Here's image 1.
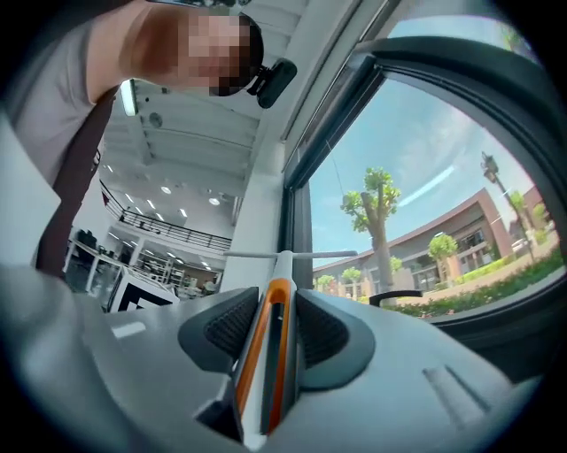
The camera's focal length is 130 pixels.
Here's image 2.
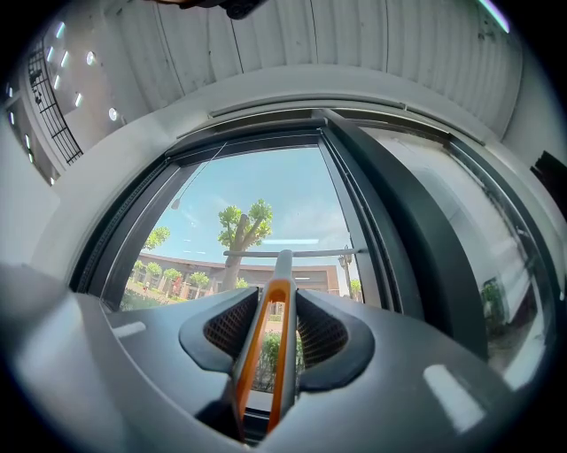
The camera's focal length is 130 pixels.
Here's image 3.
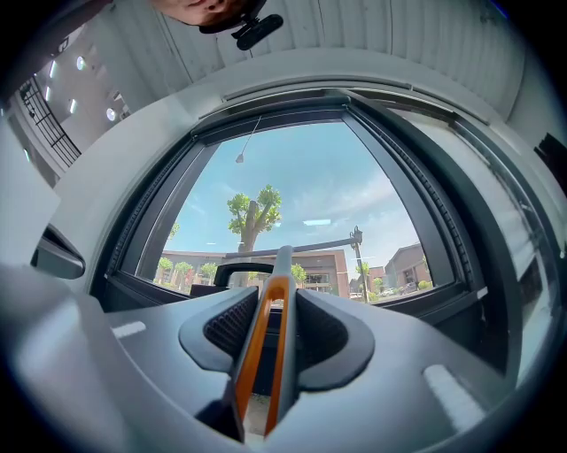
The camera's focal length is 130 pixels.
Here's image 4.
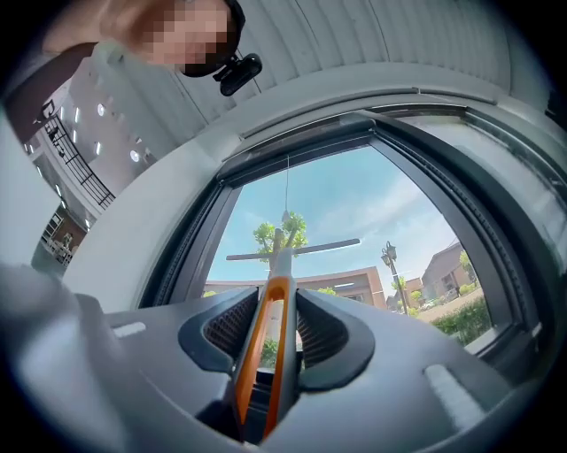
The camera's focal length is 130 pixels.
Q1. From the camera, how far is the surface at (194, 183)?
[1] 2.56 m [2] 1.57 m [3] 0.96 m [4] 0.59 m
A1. 4

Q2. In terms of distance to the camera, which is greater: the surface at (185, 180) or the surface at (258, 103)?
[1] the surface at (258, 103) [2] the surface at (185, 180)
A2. 1

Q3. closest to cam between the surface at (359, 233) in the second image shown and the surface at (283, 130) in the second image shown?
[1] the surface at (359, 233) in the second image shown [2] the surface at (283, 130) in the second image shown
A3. 1

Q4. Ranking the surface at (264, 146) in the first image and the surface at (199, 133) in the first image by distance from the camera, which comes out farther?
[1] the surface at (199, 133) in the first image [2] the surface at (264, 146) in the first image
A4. 1

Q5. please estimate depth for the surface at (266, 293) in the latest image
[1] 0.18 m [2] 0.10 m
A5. 2

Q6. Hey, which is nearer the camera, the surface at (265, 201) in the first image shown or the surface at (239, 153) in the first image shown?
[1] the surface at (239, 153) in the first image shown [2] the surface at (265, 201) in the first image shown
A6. 2

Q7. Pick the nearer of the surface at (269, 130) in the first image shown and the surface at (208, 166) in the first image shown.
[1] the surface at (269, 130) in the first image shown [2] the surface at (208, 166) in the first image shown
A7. 1

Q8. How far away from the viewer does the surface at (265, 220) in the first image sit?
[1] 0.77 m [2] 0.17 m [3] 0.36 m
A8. 1

